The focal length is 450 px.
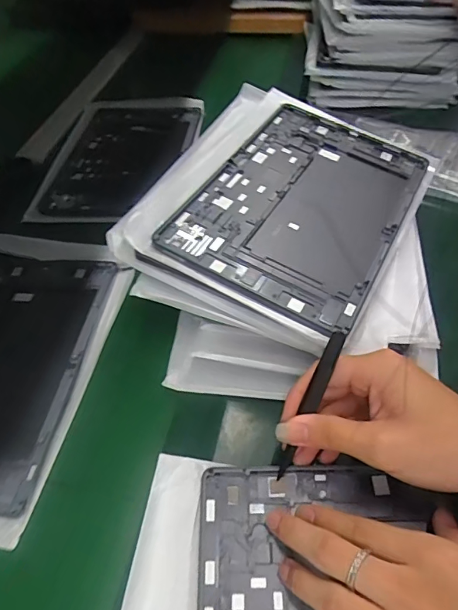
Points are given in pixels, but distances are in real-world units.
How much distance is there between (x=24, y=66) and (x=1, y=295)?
2.478 ft

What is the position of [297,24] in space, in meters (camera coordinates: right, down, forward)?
(0.105, -0.430, 0.683)

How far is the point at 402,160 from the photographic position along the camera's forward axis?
0.45m

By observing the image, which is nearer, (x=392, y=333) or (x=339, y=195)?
(x=392, y=333)

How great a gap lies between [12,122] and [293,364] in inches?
40.58

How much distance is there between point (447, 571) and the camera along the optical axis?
0.723ft

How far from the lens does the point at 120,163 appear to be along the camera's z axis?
0.59 m

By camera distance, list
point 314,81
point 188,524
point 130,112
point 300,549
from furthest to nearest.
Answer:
point 130,112
point 314,81
point 188,524
point 300,549

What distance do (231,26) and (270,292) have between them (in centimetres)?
60.8

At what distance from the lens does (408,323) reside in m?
0.35

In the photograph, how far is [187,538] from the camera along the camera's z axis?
0.29 m

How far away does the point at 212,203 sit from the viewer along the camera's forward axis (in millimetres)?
389

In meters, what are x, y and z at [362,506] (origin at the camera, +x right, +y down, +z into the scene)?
(0.092, 0.138, 0.306)

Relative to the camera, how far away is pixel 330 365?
29.8cm

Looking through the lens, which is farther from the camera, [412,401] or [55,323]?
[55,323]

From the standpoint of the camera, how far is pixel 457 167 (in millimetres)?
510

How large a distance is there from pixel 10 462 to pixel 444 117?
61.7 centimetres

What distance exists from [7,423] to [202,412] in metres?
0.16

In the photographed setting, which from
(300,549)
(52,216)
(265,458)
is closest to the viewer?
(300,549)

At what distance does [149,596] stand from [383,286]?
276 mm

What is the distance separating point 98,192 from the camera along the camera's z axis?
55.4cm

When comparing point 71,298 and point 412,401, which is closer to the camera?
point 412,401

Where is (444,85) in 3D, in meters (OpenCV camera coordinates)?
(0.272, -0.277, 0.562)
